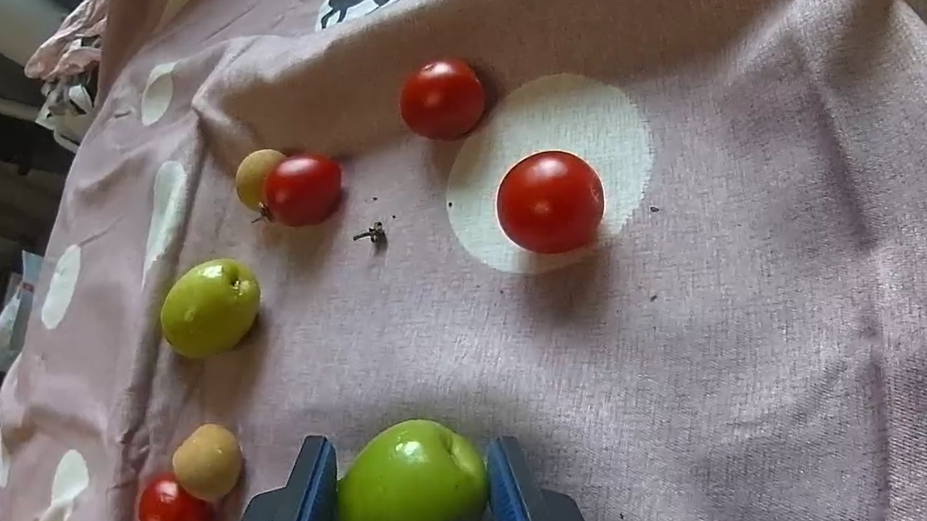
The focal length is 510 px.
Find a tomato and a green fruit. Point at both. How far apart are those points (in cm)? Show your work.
Tomato: at (551, 196), depth ≈ 12.2 cm
Green fruit: at (209, 309), depth ≈ 17.9 cm
Gap in the image plane ≈ 11.2 cm
Depth gap = 17.9 − 12.2 = 5.7 cm
Distance = √(gap in the image plane² + depth gap²) = √(11.2² + 5.7²) = 12.6 cm
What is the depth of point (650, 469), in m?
0.10
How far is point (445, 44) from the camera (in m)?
0.16
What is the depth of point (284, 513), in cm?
8.8
